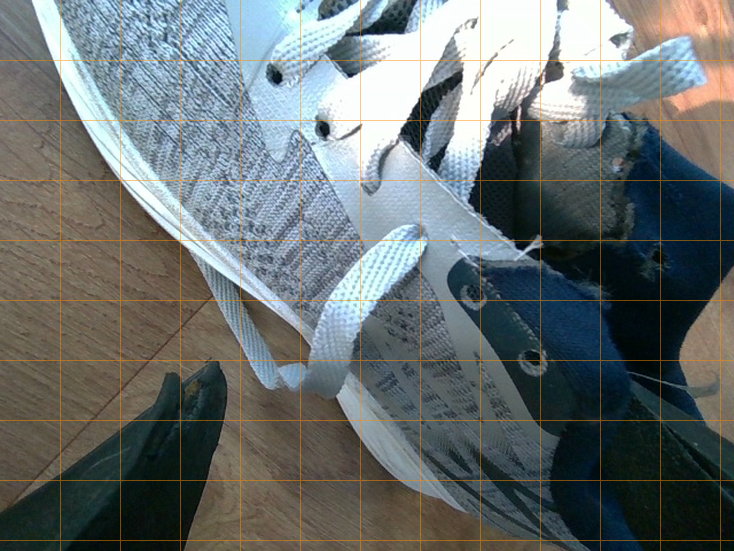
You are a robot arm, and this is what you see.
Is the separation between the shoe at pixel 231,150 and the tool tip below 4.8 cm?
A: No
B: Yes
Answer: A
